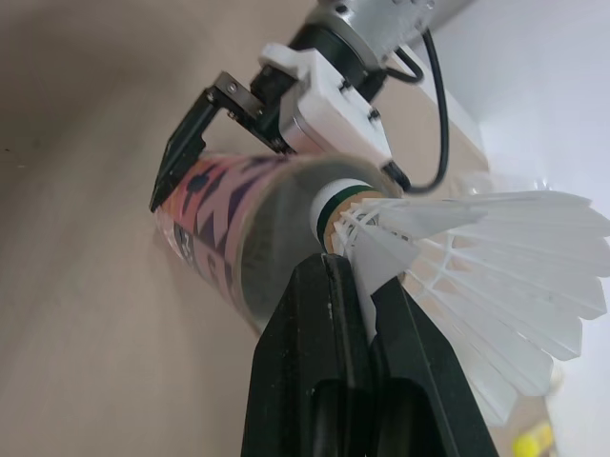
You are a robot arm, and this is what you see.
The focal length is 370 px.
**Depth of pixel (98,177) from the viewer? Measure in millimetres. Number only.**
215

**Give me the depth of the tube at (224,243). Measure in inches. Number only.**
4.7

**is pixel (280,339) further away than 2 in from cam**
yep

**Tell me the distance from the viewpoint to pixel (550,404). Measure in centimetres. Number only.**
54.0

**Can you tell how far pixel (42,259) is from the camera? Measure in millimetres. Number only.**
181

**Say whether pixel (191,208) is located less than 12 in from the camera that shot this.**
yep

